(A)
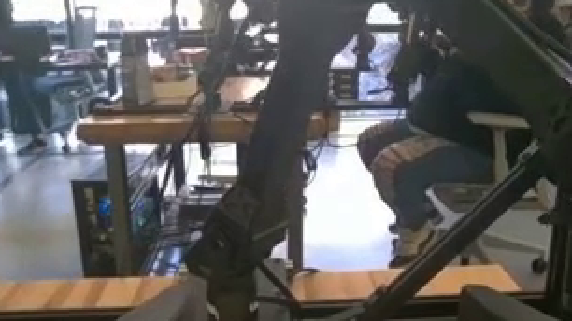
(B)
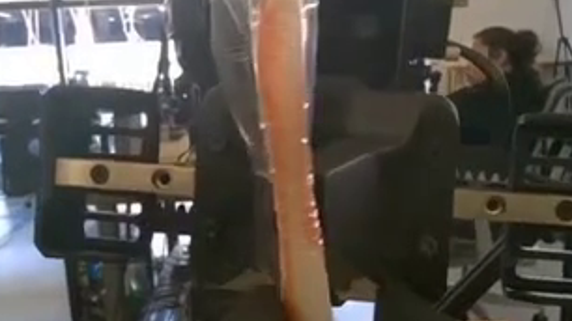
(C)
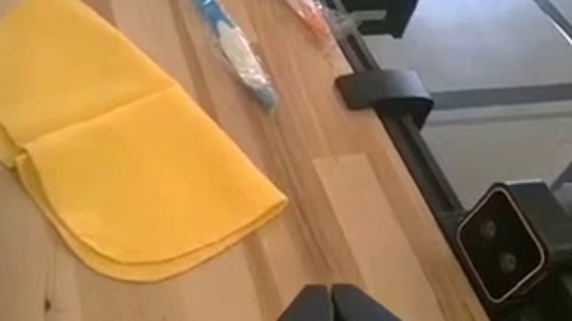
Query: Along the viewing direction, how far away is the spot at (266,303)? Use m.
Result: 0.27m.
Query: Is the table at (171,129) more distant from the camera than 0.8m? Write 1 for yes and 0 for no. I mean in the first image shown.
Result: 1
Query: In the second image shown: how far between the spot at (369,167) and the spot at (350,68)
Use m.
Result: 0.06m.
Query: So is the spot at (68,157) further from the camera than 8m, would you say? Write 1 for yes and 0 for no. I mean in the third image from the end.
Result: 0
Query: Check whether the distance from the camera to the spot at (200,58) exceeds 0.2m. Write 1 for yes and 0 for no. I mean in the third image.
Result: 1
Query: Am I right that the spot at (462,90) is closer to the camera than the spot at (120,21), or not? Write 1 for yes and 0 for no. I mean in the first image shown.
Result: 1
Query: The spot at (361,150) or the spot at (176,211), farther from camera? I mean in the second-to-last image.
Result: The spot at (176,211).
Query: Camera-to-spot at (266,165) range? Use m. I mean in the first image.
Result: 0.57m.
